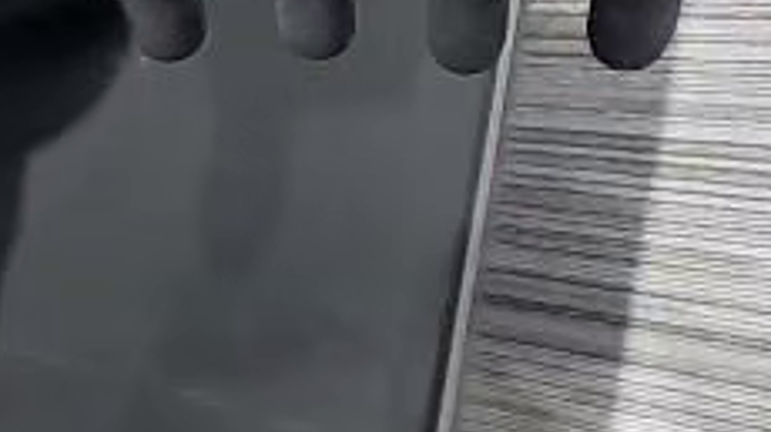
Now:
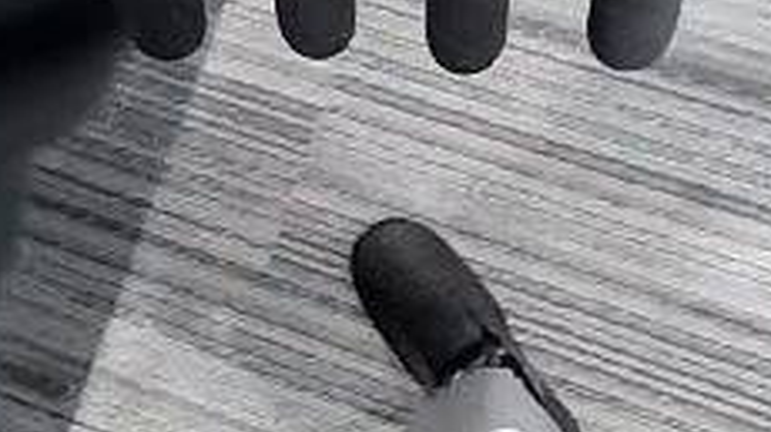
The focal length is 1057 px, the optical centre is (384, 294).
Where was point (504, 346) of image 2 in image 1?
out of view
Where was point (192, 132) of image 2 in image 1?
[663, 204]
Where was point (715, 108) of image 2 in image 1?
out of view
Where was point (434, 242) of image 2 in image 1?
out of view
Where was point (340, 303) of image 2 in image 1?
out of view
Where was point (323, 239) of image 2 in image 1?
out of view
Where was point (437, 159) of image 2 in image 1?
out of view
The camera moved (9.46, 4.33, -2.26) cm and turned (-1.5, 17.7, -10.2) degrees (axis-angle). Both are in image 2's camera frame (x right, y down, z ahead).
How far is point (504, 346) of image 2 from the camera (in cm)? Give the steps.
Match in image 1: out of view, so can't triangulate
Estimated depth ≈ 56.8 cm
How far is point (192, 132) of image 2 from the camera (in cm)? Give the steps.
Match in image 1: (663, 204)
Lens distortion: small
With the camera's turn undone = (663, 204) rotated by (1.5, -17.7, 10.2) degrees = (346, 200)
Disparity in x = 346 − 192 = 154 px
Pixels from centre = 346 − 384 = -38 px
Depth = (focal length × move right − pixels from centre × move ahead) / disparity = (1057 × 9.46 − (-38) × (-2.26)) / 154 = (9999.22 − 85.88) / 154 = 9913.34 / 154 = 64.4 cm
